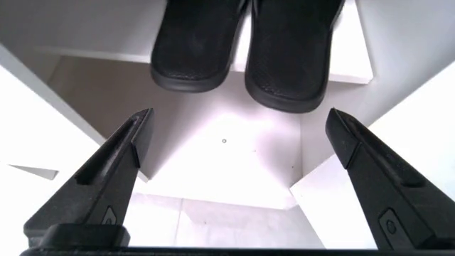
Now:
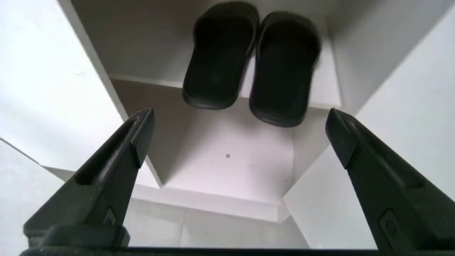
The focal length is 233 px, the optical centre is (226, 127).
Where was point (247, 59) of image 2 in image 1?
[240, 16]
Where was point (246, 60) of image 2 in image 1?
[239, 17]
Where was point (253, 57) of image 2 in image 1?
[248, 13]
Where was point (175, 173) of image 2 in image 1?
[163, 163]
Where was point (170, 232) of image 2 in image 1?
[166, 224]
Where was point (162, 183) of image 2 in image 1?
[150, 174]
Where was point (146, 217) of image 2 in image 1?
[140, 209]
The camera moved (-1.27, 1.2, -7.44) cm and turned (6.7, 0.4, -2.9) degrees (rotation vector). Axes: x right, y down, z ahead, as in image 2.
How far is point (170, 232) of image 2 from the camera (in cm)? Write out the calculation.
Same point in image 1: (166, 224)
Lens distortion: small
Without the rotation = (166, 224) rotated by (-6.7, -0.4, 2.9) degrees = (155, 254)
Parallax in y = 254 - 232 = 22 px
Pixels from centre = 254 - 127 = 127 px
Depth = (focal length · move down - pixels from centre · move ahead) / parallax = (233 · 1.2 - 127 · (-7.44)) / 22 = (279.6 - (-944.88)) / 22 = 1224.48 / 22 = 55.7 cm
